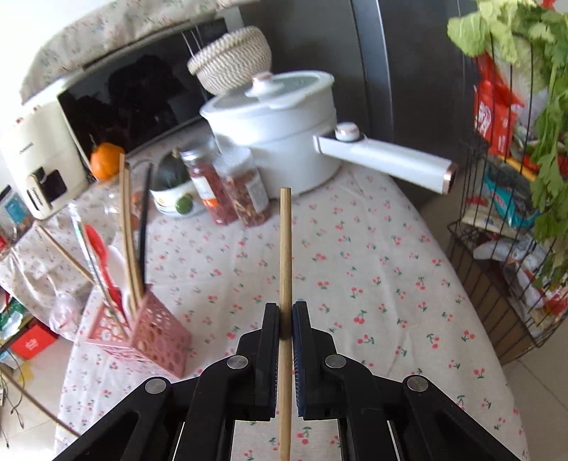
Query: how far away is the spot at column 104, row 140 from the camera in this shot
Report lengths in cm. Digits only.
Result: 49.4
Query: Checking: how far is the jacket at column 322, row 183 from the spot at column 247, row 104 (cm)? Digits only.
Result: Not in frame
Query: Locate the red spoon with one point.
Result: column 99, row 255
Query: How much is the distance from the spot at column 179, row 172 to the spot at column 101, row 49 (cm)? Digits only.
Result: 36.9
Query: distance between the pink utensil basket at column 156, row 333 and the spot at column 172, row 41 (cm)? Digits only.
Result: 61.8
